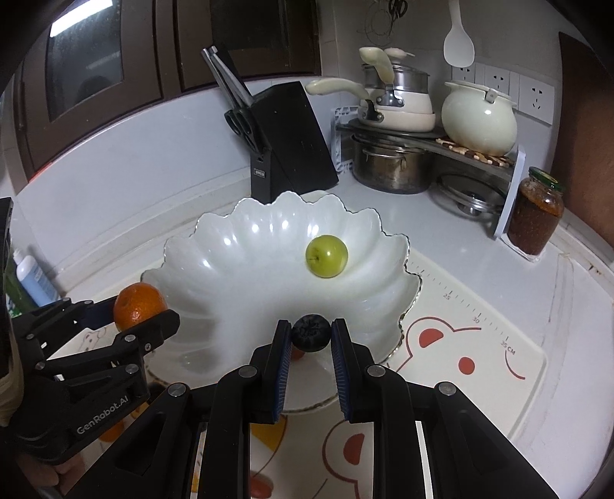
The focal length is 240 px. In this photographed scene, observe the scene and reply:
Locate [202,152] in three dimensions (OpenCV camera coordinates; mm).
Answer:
(-211, -219, 394)

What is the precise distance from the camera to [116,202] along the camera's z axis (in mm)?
329

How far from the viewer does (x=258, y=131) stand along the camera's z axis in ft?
1.100

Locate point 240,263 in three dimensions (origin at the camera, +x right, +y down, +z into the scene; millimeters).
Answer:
(-94, -1, 311)

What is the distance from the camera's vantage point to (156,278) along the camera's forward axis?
0.228m

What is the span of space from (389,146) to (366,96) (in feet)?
0.359

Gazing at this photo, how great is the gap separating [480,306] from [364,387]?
0.257m

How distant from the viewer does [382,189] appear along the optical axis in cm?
46.9

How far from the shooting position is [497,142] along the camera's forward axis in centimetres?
27.3

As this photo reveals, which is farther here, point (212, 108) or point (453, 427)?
point (212, 108)

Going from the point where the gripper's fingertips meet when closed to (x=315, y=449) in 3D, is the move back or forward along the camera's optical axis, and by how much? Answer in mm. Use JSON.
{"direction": "forward", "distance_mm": 21}

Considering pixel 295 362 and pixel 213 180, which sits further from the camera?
pixel 213 180

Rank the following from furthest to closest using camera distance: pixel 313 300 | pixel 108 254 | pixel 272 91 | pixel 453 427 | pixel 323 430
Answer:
pixel 108 254 > pixel 272 91 > pixel 313 300 > pixel 323 430 > pixel 453 427

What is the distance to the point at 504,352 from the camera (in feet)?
0.607

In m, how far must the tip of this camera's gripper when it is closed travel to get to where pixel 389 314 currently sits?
0.102

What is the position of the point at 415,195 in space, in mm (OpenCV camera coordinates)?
(226, -148, 461)

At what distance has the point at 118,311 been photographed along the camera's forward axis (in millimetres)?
121

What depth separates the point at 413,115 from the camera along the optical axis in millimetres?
357

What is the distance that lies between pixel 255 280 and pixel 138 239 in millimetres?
299

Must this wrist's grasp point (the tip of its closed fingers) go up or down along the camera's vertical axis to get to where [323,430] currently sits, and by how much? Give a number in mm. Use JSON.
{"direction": "down", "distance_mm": 103}

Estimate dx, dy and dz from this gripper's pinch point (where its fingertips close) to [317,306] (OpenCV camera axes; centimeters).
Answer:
(0.7, 1.0, 12.5)

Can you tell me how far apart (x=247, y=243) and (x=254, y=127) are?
191 mm

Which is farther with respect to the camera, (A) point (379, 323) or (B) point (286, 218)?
(B) point (286, 218)

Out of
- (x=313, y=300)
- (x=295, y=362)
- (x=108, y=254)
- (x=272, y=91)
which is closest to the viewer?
(x=295, y=362)

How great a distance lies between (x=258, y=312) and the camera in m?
0.253

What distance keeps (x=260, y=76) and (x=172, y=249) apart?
44.9 centimetres

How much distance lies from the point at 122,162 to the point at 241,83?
257 millimetres
